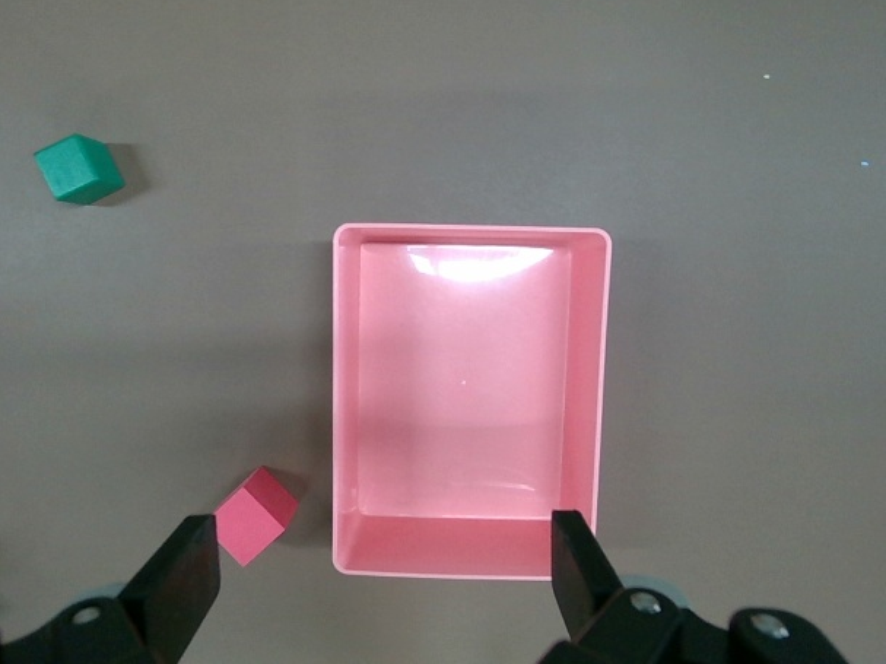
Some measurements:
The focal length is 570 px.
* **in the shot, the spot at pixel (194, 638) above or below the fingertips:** below
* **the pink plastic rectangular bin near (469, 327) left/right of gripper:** right
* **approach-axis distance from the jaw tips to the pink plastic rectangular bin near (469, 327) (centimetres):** 43
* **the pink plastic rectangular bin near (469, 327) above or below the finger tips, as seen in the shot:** above
